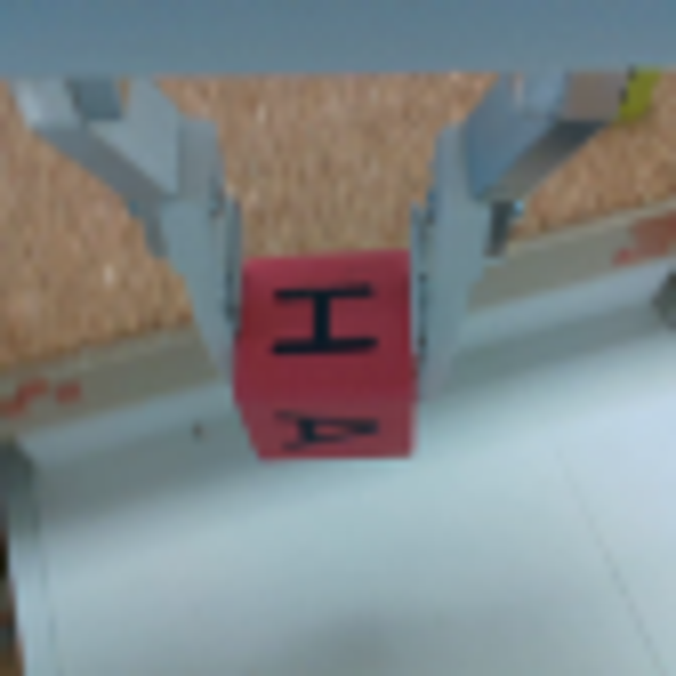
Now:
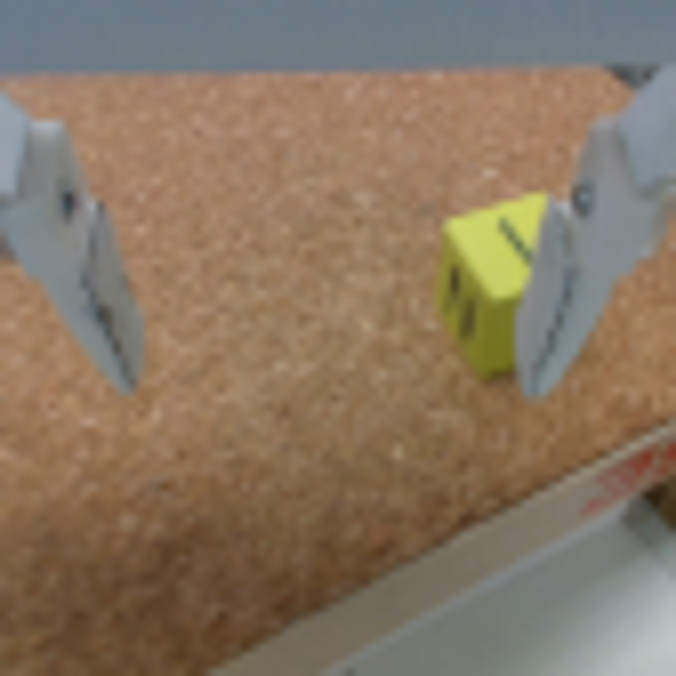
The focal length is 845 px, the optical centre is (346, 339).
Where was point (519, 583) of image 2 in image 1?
[547, 338]
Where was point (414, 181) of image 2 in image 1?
out of view
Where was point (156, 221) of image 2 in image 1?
out of view
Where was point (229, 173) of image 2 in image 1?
out of view
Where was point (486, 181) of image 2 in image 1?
out of view
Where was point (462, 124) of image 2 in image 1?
out of view
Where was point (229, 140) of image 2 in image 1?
out of view
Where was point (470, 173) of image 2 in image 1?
out of view
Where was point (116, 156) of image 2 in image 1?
out of view
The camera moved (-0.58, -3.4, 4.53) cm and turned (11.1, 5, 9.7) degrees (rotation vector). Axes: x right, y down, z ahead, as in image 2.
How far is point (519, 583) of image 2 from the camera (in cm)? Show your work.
In image 1: (547, 338)
Lens distortion: small
Without the rotation = (547, 338) rotated by (-11.1, -5, -9.7) degrees = (484, 474)
Parallax in y = 474 - 583 = -109 px
Pixels from centre = 474 - 339 = 135 px
Depth = (focal length * move down - pixels from centre * move ahead) / parallax = (845 * (-3.4) - 135 * 4.53) / (-109) = (-2873 - 611.55) / (-109) = -3484.55 / (-109) = 32.0 cm
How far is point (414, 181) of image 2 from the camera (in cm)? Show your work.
In image 1: out of view, so can't triangulate
Depth ~ 30.4 cm
